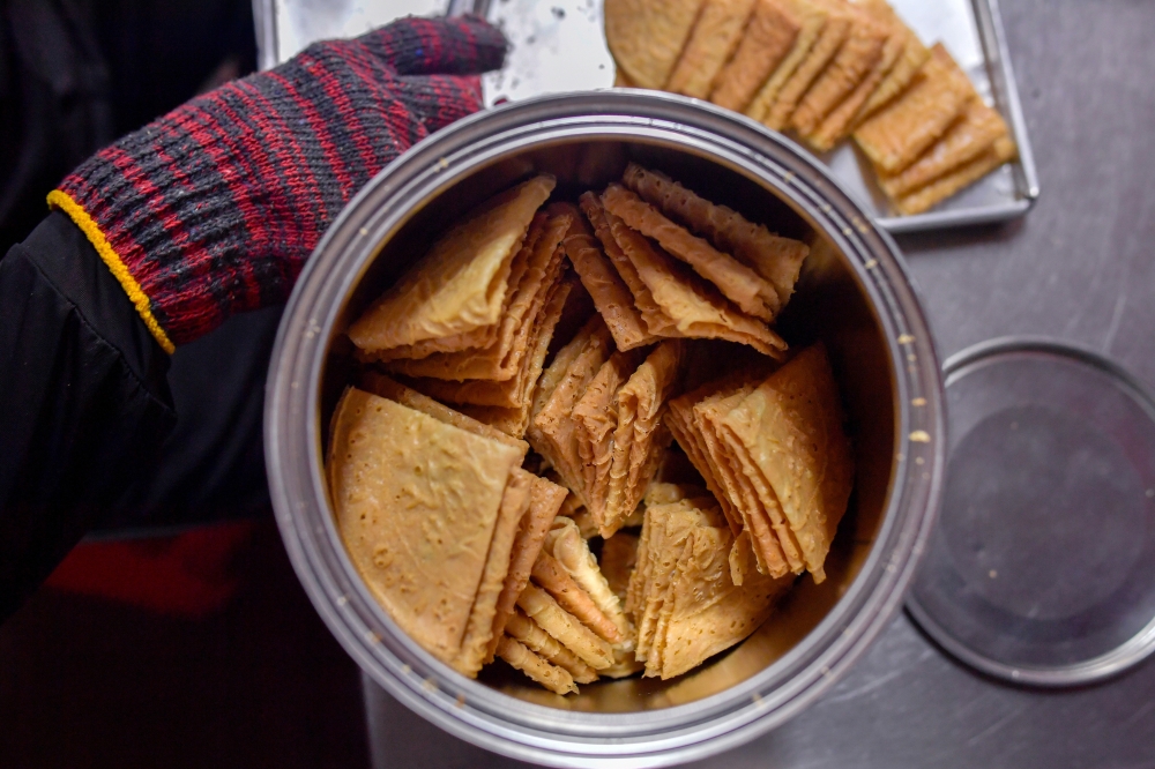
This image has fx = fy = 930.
- depth reading for the folded triangular wafer located at (422,517) (mm): 312
- the knitted glove located at (267,169) camera range (mm): 336
